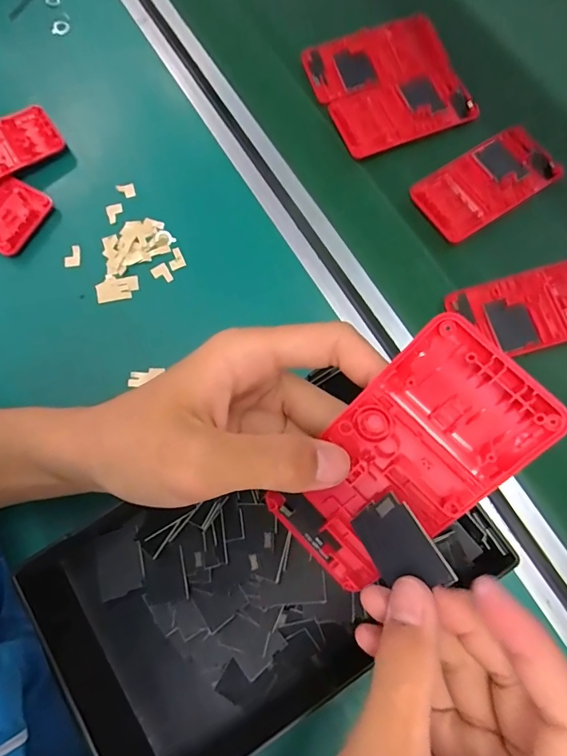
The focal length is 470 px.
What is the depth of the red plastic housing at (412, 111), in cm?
41.0
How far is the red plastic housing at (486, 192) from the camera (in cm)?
38.7
